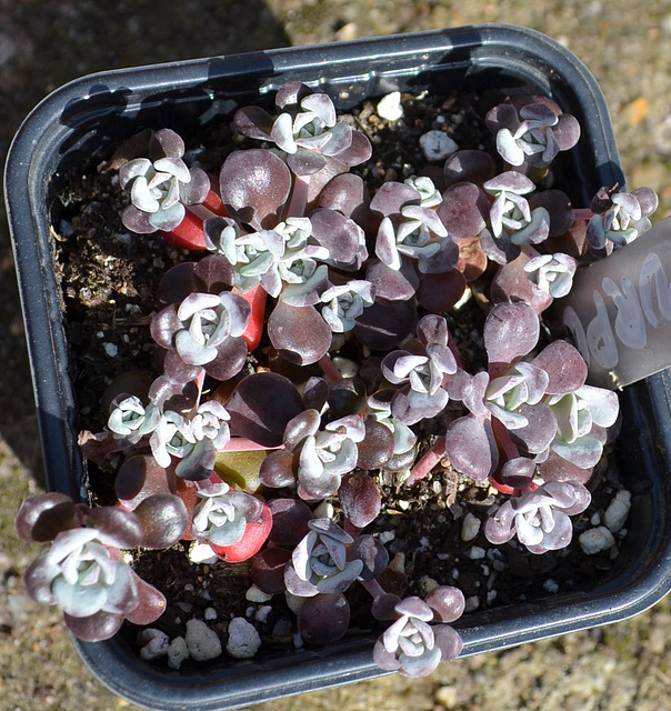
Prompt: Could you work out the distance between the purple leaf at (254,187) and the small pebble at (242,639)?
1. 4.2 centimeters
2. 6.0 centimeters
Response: 2

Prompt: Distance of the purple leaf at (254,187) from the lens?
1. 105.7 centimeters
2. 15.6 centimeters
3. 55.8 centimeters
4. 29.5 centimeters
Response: 2

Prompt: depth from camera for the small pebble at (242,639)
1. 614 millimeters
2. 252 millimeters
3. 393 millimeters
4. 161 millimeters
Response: 4

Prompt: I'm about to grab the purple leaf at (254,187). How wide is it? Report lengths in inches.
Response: 0.4 inches

